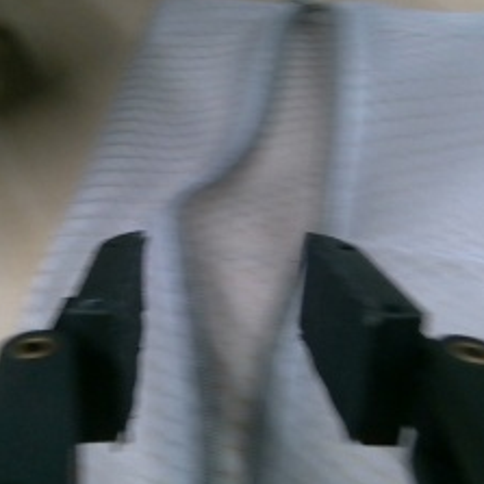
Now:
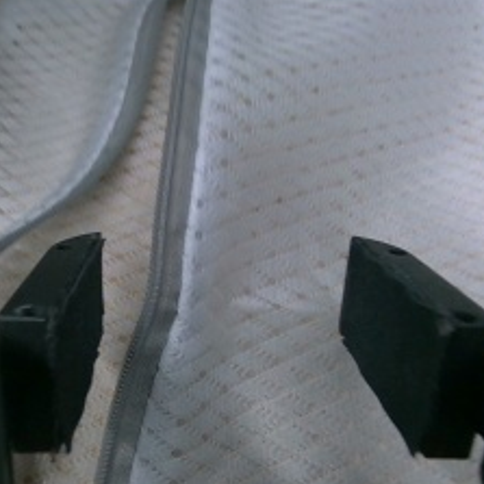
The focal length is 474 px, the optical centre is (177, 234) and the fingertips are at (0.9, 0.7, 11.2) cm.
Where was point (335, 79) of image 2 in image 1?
[430, 92]
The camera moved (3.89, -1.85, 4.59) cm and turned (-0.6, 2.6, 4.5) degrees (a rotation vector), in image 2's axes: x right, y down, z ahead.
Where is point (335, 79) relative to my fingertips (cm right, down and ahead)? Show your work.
In image 1: (430, 92)
Lens distortion: small
Corrected for the turn = (430, 92) rotated by (0.6, -2.6, -4.5) degrees = (392, 72)
Parallax in x = 392 - 335 = 57 px
Pixels from centre = 392 - 177 = 215 px
Depth = (focal length * move right - pixels from centre * move ahead) / parallax = (474 * 3.89 - 215 * 4.59) / 57 = (1843.86 - 986.85) / 57 = 857.01 / 57 = 15.0 cm
Right of the camera = (x - centre x) * depth / focal length = (335 - 177) * 15.0 / 474 = 5.0 cm
Down from the camera = (y - centre y) * depth / focal length = (79 - 234) * 15.0 / 474 = -4.9 cm
From the fingertips = (right, down, depth) - fingertips = (5.0, -4.9, 15.0) - (0.9, 0.7, 11.2) = (4.1, -5.6, 3.8) cm
Between the fingers? no
